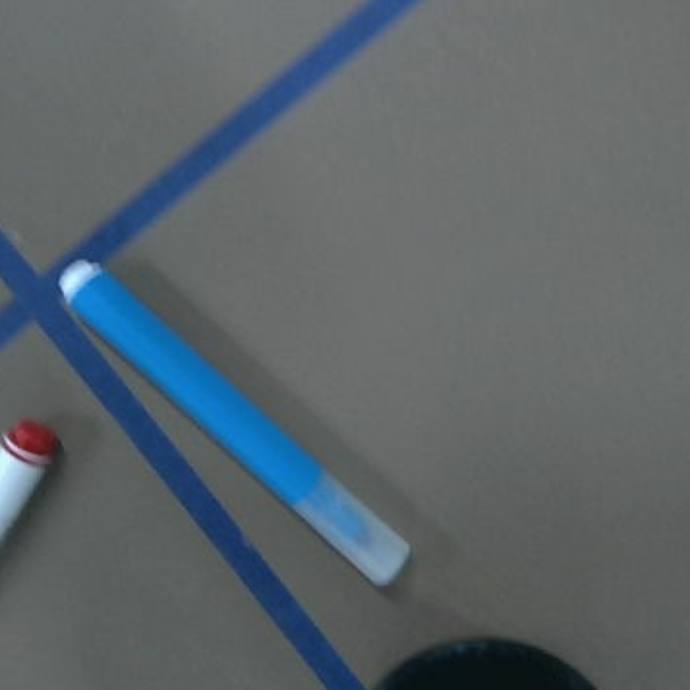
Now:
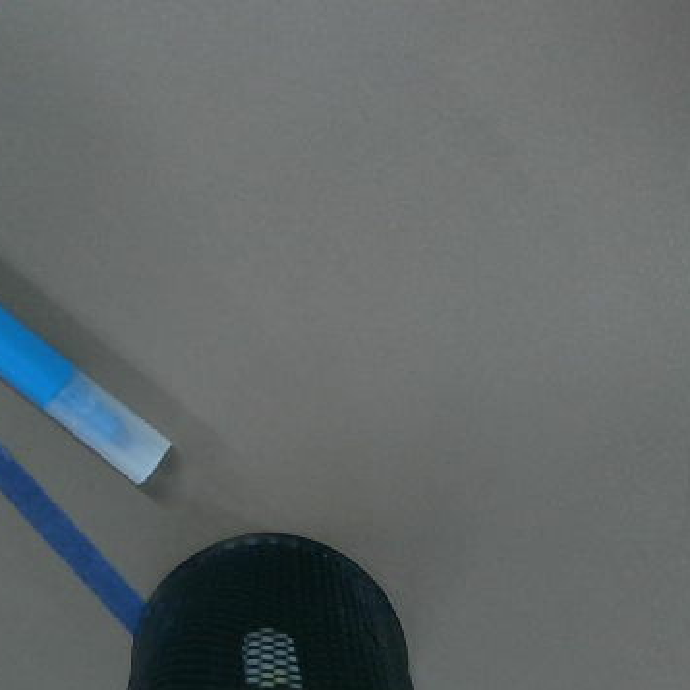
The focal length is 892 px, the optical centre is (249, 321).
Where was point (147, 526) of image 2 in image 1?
[377, 622]
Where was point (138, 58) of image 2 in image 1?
[400, 185]
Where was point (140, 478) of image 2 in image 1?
[378, 578]
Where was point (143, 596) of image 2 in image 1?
[368, 687]
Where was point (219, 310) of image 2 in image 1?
[461, 423]
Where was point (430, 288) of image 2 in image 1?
[671, 416]
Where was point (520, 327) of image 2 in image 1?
out of view
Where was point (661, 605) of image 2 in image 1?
out of view
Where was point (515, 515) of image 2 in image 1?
out of view
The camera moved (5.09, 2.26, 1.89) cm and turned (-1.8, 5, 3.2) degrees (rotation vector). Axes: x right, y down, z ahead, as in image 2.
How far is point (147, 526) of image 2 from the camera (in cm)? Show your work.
In image 1: (377, 622)
Lens distortion: small
With the camera's turn undone = (377, 622) rotated by (1.8, -5, -3.2) degrees = (313, 583)
Shift in x = 313 - 147 = 166 px
Pixels from centre = 313 - 249 = 64 px
Depth = (focal length · move right - pixels from centre · move ahead) / shift = (892 · 5.09 - 64 · 1.89) / 166 = (4540.28 - 120.96) / 166 = 4419.32 / 166 = 26.6 cm
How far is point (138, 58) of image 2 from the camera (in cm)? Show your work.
In image 1: (400, 185)
Lens distortion: small
With the camera's turn undone = (400, 185) rotated by (1.8, -5, -3.2) degrees = (313, 152)
Shift in x = 313 - 138 = 175 px
Pixels from centre = 313 - 249 = 64 px
Depth = (focal length · move right - pixels from centre · move ahead) / shift = (892 · 5.09 - 64 · 1.89) / 175 = (4540.28 - 120.96) / 175 = 4419.32 / 175 = 25.3 cm
